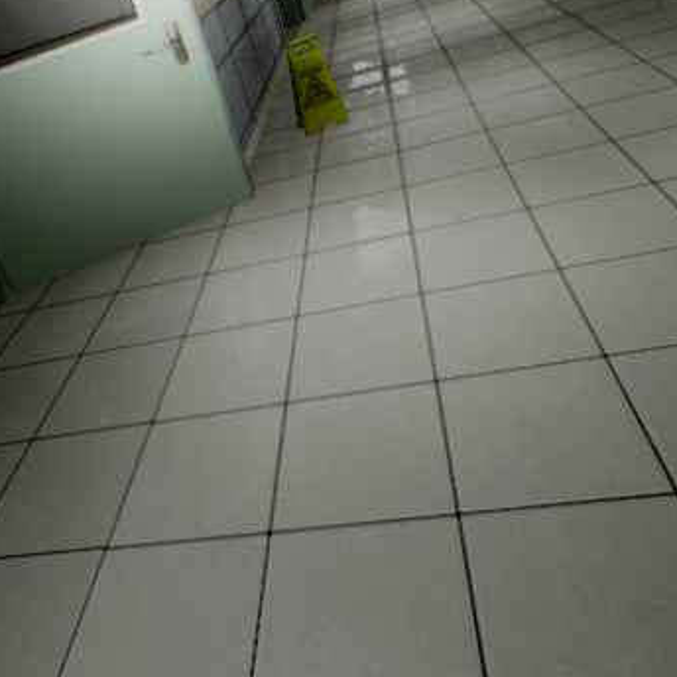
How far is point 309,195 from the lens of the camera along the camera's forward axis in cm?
347

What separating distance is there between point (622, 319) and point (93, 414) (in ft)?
6.17

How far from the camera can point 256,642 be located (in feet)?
5.05

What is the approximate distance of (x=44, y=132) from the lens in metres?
2.96

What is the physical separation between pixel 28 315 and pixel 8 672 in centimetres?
197

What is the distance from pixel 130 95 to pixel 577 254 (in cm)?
225

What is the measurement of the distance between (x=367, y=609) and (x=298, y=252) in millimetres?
1783

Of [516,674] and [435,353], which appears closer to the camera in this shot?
[516,674]

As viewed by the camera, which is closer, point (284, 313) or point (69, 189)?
point (284, 313)

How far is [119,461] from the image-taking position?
2.12 metres

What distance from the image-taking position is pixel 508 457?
1.79m

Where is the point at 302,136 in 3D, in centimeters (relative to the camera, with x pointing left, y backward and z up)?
(27, -431, 144)

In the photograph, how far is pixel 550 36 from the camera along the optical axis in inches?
185

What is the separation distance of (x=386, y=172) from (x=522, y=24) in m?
2.70

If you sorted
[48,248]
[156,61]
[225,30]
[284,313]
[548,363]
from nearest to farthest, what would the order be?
[548,363]
[284,313]
[156,61]
[48,248]
[225,30]

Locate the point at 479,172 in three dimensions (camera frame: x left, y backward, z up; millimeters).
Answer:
(-696, -3188, 854)

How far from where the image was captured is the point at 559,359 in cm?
204

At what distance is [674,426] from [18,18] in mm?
3608

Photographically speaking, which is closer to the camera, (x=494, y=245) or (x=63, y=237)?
(x=494, y=245)

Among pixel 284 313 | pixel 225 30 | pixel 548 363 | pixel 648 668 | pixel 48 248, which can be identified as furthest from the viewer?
pixel 225 30

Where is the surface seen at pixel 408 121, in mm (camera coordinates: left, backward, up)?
(-441, -4024, 1428)

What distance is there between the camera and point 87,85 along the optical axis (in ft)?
9.63

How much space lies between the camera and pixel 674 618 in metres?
1.40
